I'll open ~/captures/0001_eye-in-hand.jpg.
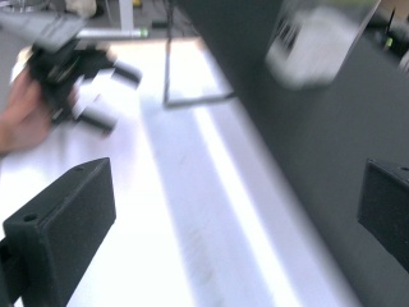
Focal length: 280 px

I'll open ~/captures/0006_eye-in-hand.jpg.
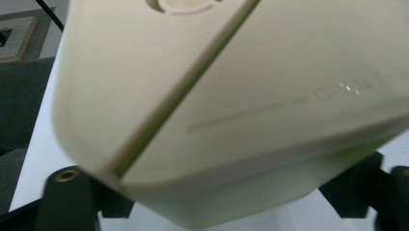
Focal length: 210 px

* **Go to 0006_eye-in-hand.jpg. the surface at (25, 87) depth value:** 21 inches
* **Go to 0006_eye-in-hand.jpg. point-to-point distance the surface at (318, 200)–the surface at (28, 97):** 26 inches
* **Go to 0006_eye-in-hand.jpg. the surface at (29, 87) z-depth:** 21 inches
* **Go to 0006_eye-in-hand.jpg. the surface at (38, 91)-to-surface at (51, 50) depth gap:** 27 inches
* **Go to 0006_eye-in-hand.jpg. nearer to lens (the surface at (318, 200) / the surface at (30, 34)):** The surface at (318, 200)
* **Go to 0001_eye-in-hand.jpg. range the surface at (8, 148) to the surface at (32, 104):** 3 inches
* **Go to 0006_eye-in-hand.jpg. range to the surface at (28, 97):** 21 inches
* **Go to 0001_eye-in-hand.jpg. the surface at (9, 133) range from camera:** 14 inches
